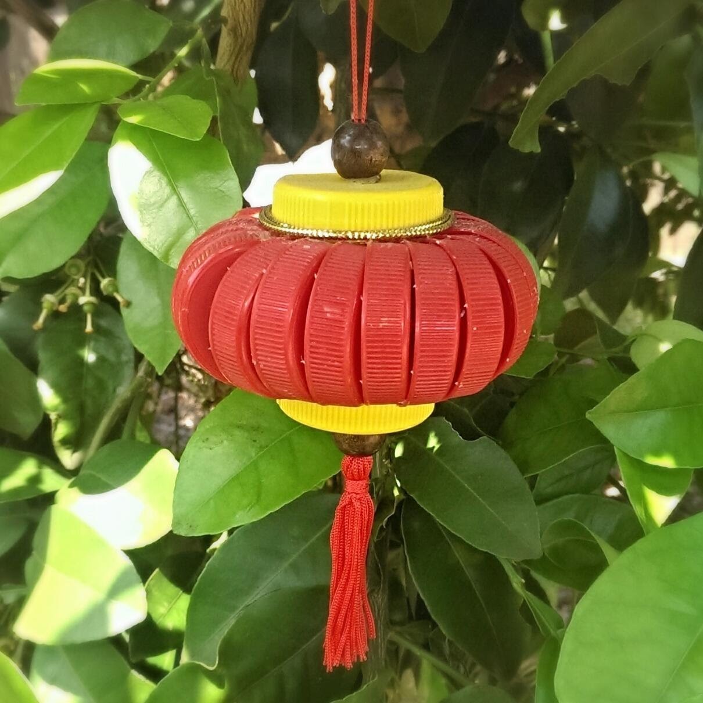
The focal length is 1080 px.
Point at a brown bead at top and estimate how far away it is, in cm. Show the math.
Location: (360, 150)
Edge pixels: (351, 178), (370, 119)
Apparent size = sqrt((370 - 351)^2 + (178 - 119)^2) = 62 px
Physical size: about 1.4 cm
Distance from the camera = focal length * physical size / apparent size = 1080 * 1.4 / 62 = 24.4 cm
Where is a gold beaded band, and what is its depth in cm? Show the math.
Location: (357, 235)
Edge pixels: (258, 221), (448, 226)
Apparent size = sqrt((448 - 258)^2 + (226 - 221)^2) = 190 px
Physical size: about 4.3 cm
Distance from the camera = focal length * physical size / apparent size = 1080 * 4.3 / 190 = 24.4 cm
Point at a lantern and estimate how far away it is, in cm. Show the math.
Location: (355, 328)
Edge pixels: (348, 666), (358, 180)
Apparent size = sqrt((358 - 348)^2 + (666 - 180)^2) = 486 px
Physical size: about 10.6 cm
Distance from the camera = focal length * physical size / apparent size = 1080 * 10.6 / 486 = 23.6 cm
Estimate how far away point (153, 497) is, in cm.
32.4
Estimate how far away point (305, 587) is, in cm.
32.2
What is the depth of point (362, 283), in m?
0.227
